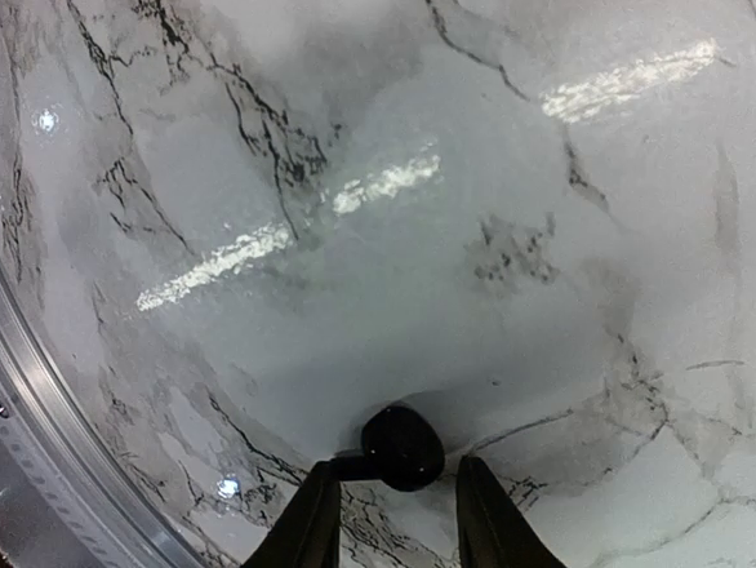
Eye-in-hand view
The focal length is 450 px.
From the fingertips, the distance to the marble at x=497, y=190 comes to 7 cm.
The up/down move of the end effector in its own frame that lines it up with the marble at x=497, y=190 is 7 cm up.
